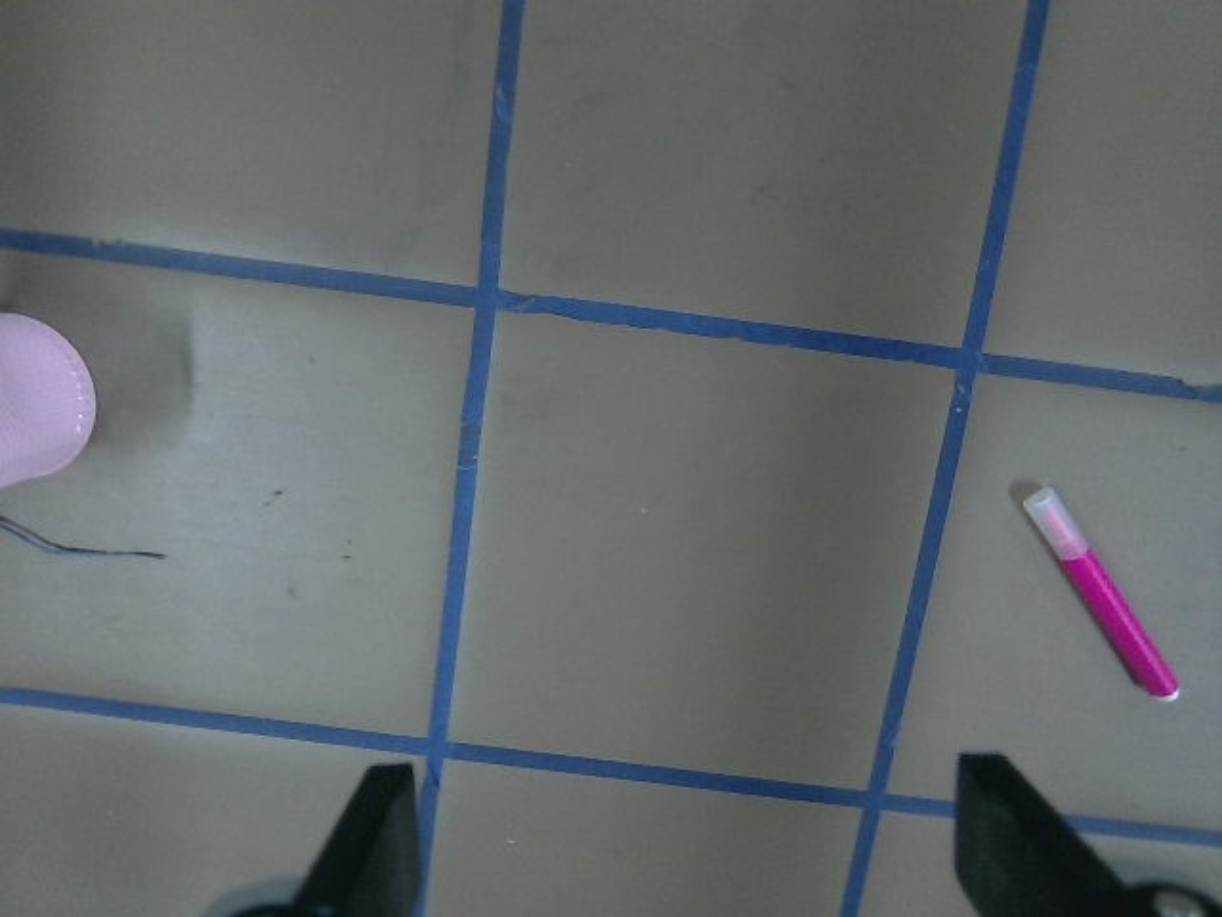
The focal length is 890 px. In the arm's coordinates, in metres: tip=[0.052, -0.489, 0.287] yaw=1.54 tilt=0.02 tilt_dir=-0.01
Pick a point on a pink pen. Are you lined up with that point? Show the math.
Pink pen: pixel (1100, 593)
Where the gripper would land: (639, 499)
Error right in the image: about 0.233 m
Error up in the image: about -0.053 m
Image right, in the arm's axes = (cos(yaw), sin(yaw)) = (cos(1.54), sin(1.54)) = (0.031, 1.000)
Image up, in the arm's axes = (-sin(yaw), cos(yaw)) = (-1.000, 0.031)
Move = error right * image right + error up * image up = 0.233 * (0.031, 1.000) + (-0.053) * (-1.000, 0.031) = (0.060, 0.231) m
Target = tip + move = (0.052, -0.489) + (0.060, 0.231) = (0.112, -0.258) m
Distance to move = sqrt(0.060^2 + 0.231^2) = 0.239 m
Lined up (within 0.02 m)? 0.239 >= 0.02, so no
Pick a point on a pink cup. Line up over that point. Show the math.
Pink cup: pixel (48, 405)
Where the gripper would land: (639, 499)
Error right in the image: about -0.273 m
Error up in the image: about 0.058 m
Image right, in the arm's axes = (cos(yaw), sin(yaw)) = (cos(1.54), sin(1.54)) = (0.031, 1.000)
Image up, in the arm's axes = (-sin(yaw), cos(yaw)) = (-1.000, 0.031)
Move = error right * image right + error up * image up = -0.273 * (0.031, 1.000) + 0.058 * (-1.000, 0.031) = (-0.066, -0.271) m
Target = tip + move = (0.052, -0.489) + (-0.066, -0.271) = (-0.014, -0.760) m
Distance to move = sqrt((-0.066)^2 + (-0.271)^2) = 0.279 m
Lined up to begin with (within 0.02 m)? 0.279 >= 0.02, so no
